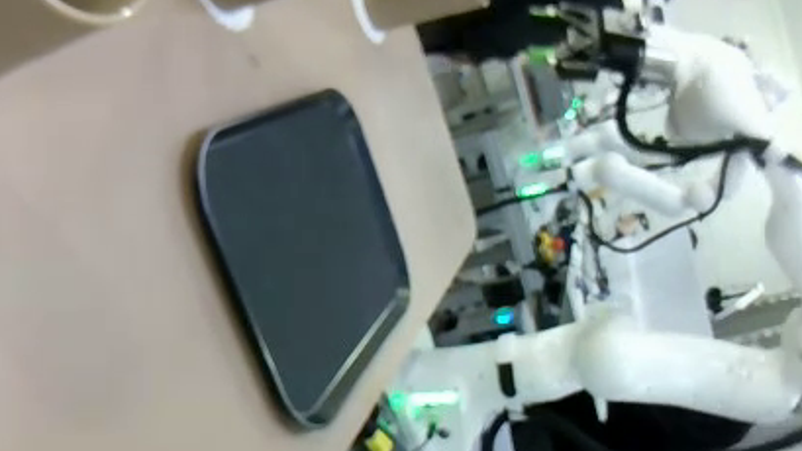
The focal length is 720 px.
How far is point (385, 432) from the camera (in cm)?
96.7
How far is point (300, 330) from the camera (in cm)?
61.6
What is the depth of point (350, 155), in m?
0.787
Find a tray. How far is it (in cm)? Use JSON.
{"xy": [300, 253], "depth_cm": 64.5}
